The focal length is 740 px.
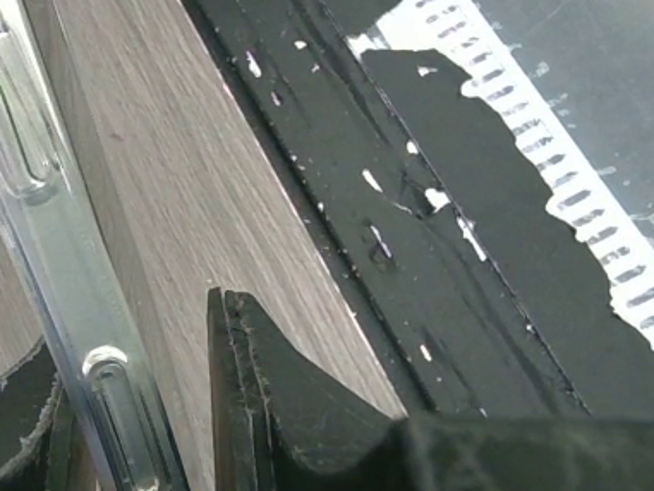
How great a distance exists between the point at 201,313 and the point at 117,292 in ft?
0.99

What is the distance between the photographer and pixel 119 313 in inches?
3.53

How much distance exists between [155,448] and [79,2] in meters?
0.40

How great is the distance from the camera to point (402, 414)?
0.38 meters

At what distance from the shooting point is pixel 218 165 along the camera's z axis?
1.333 ft

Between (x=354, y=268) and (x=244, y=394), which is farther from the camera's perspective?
(x=354, y=268)

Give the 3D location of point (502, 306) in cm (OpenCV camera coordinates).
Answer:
(8.2, 2.9, 38.5)

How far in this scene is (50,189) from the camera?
8.4 cm

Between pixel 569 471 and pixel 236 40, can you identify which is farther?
pixel 236 40

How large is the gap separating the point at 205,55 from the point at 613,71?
0.21 metres

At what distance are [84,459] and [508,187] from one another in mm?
327

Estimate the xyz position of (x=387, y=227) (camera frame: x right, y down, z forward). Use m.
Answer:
(0.029, -0.010, 0.396)

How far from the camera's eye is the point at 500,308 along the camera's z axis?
15.15 inches

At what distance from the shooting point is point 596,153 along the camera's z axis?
0.40 meters

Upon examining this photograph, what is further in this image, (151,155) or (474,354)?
(151,155)

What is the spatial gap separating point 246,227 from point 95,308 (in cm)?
31.1

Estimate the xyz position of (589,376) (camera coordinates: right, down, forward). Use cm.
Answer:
(11.8, 6.0, 37.5)

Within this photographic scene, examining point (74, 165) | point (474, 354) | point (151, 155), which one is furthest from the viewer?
point (151, 155)

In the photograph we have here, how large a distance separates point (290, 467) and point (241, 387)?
0.03 metres

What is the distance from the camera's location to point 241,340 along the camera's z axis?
0.11 m

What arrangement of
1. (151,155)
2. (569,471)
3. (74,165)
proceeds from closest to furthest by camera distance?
(569,471)
(74,165)
(151,155)

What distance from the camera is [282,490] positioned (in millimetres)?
69

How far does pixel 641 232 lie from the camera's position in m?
0.39
